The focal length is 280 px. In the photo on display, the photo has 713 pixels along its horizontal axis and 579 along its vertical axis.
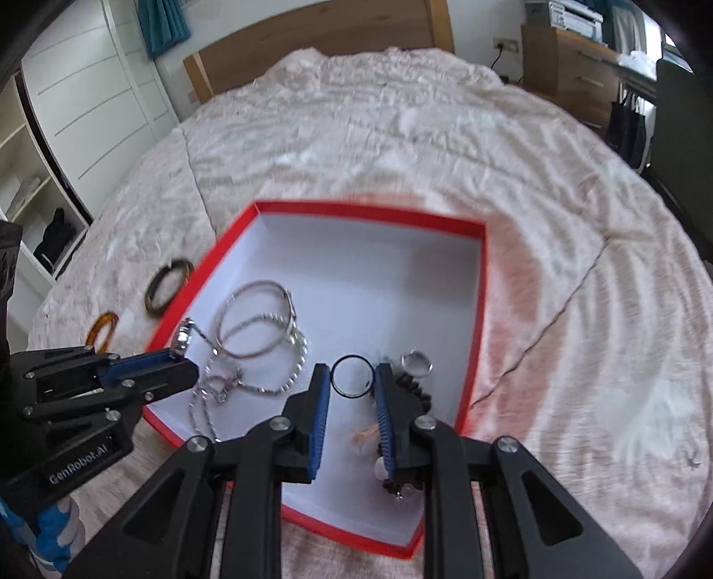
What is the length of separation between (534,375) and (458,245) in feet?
0.35

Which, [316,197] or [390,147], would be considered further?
[390,147]

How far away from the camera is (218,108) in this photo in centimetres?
88.4

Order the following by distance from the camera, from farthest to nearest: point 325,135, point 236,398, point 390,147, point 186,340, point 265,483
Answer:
point 325,135 > point 390,147 > point 236,398 > point 186,340 > point 265,483

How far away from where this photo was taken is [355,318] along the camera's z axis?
0.19 meters

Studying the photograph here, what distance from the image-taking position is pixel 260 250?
0.24 meters

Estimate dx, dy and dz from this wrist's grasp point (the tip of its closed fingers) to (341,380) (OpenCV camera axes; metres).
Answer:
(-0.008, 0.013, 0.036)

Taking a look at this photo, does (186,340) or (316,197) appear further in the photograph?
(316,197)

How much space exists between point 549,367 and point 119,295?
46.3cm

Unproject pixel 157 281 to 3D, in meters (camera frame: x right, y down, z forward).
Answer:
(-0.229, -0.022, 0.260)

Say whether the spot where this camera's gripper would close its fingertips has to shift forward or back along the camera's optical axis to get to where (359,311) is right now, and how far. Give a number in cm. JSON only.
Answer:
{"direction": "forward", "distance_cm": 6.2}

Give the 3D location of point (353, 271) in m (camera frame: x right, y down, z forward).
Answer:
(0.000, -0.022, 0.212)

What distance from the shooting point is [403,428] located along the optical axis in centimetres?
7.4

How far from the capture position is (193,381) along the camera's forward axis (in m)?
0.14

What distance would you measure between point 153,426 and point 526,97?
76.5cm

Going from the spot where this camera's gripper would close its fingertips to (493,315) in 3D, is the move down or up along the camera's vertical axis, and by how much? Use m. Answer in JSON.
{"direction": "up", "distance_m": 0.027}

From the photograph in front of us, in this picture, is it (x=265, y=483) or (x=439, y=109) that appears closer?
(x=265, y=483)

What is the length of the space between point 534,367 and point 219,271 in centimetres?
24.5

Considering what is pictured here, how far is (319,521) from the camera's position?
0.319 ft

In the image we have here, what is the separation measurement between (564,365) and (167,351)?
24.3 cm

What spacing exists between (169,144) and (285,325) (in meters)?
1.14

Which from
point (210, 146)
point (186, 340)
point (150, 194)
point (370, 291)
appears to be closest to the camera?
point (186, 340)

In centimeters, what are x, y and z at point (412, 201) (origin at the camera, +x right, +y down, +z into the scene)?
(5.2, -8.7, 22.6)

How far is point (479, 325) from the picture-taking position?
0.14 meters

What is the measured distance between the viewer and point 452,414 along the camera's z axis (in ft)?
0.44

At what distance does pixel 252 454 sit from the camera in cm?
6.3

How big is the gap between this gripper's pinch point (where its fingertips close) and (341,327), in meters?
0.06
